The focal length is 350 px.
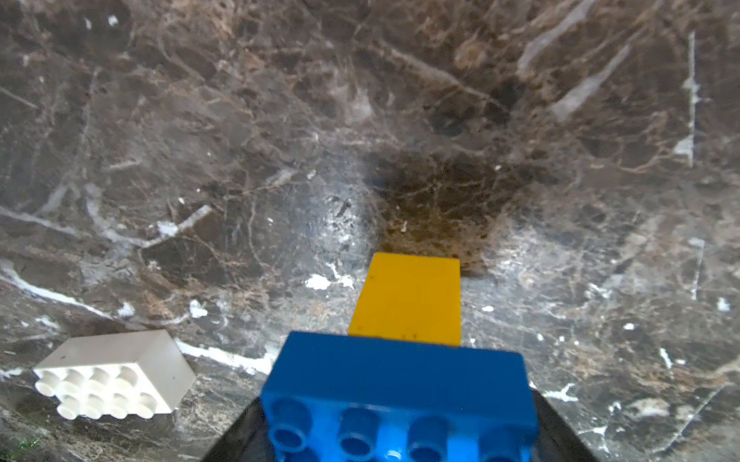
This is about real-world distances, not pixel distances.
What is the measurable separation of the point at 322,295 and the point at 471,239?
66mm

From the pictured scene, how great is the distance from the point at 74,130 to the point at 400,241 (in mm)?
126

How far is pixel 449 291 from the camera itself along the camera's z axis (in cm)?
11.4

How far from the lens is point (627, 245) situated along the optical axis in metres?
0.110

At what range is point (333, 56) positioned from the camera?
103 mm

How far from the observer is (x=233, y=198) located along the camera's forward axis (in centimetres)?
13.5

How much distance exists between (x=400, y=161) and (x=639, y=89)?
70 mm

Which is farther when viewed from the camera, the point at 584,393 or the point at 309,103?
the point at 584,393

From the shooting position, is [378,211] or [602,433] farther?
[602,433]

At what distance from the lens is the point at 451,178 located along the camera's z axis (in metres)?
0.112

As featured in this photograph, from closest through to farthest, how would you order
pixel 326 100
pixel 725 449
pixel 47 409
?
pixel 326 100 → pixel 725 449 → pixel 47 409

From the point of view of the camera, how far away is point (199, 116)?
0.122 metres

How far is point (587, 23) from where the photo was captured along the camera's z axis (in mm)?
84

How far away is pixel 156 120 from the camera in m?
0.126

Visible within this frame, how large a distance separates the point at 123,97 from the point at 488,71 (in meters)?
0.121

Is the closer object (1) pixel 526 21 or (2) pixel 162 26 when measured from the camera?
(1) pixel 526 21

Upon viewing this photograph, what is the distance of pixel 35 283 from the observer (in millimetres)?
186

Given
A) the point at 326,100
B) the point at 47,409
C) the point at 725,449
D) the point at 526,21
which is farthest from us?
the point at 47,409

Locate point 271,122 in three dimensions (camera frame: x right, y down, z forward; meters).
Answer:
(-0.032, -0.034, 0.117)

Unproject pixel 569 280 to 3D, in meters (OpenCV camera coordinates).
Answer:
(0.071, 0.016, 0.120)

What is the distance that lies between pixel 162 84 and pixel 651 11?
0.144 meters

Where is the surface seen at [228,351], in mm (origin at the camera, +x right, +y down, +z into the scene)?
(-68, 54, 180)

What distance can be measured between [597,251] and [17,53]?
0.206 metres
